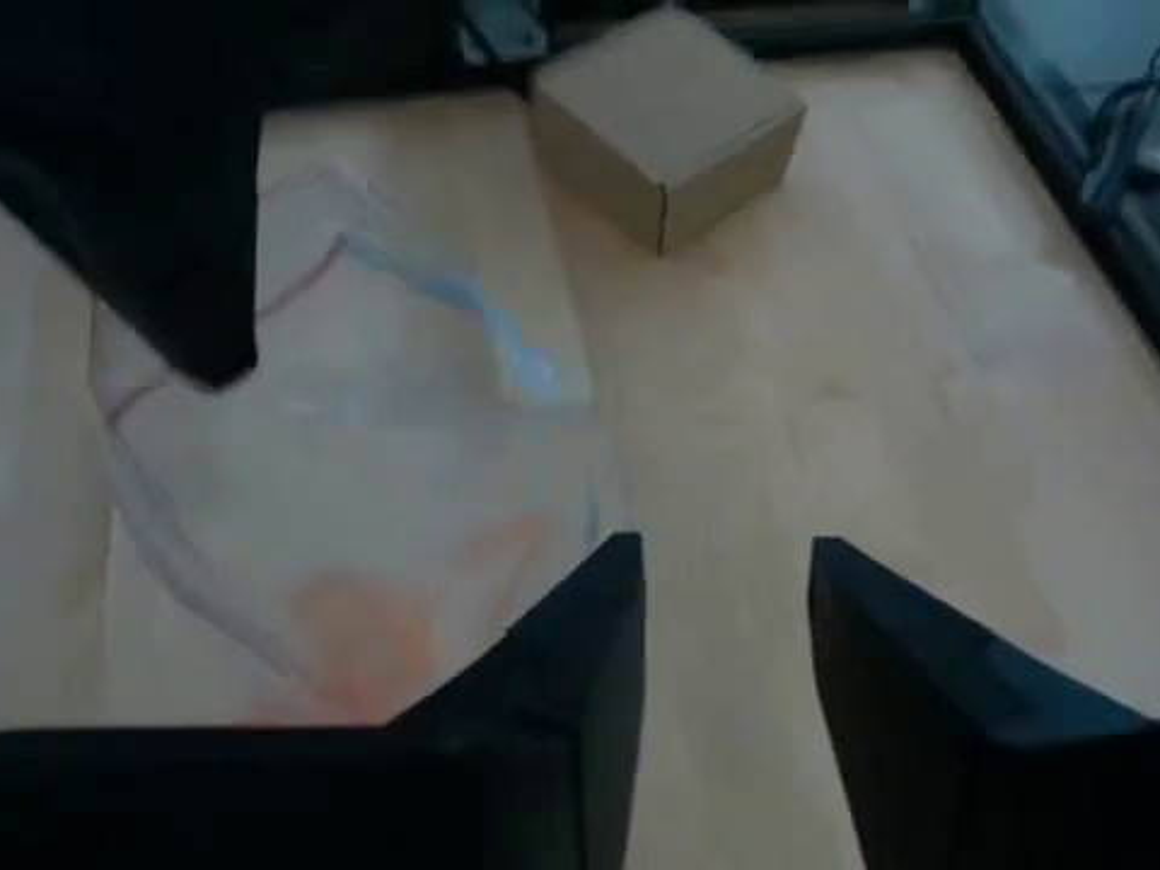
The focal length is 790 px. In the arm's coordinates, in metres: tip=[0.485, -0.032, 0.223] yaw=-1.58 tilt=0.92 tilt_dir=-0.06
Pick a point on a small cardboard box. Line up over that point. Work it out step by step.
Small cardboard box: at (668, 122)
Going straight down, the gripper lands at: (634, 797)
Offset right in the image ≈ 0.010 m
Offset up in the image ≈ 0.309 m
Image right, in the arm's axes = (cos(yaw), sin(yaw)) = (cos(-1.58), sin(-1.58)) = (-0.009, -1.000)
Image up, in the arm's axes = (-sin(yaw), cos(yaw)) = (1.000, -0.009)
Move = offset right × image right + offset up × image up = 0.010 × (-0.009, -1.000) + 0.309 × (1.000, -0.009) = (0.309, -0.013) m
Goal = tip + move = (0.485, -0.032) + (0.309, -0.013) = (0.794, -0.045) m
Distance to move = √(0.309² + (-0.013)²) = 0.309 m
Lined up before the move (within 0.02 m)? 0.309 ≥ 0.02, so no
